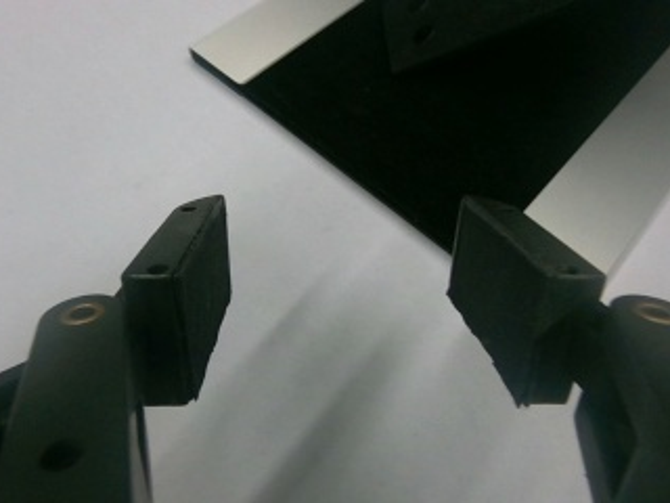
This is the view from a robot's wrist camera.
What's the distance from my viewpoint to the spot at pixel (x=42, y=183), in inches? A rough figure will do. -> 6 in
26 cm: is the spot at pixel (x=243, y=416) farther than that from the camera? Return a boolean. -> false
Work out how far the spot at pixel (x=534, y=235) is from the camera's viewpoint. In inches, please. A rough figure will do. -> 3 in
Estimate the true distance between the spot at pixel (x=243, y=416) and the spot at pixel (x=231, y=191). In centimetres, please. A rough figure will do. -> 7 cm
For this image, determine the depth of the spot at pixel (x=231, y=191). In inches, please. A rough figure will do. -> 6 in
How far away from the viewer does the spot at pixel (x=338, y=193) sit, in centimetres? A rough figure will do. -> 15 cm
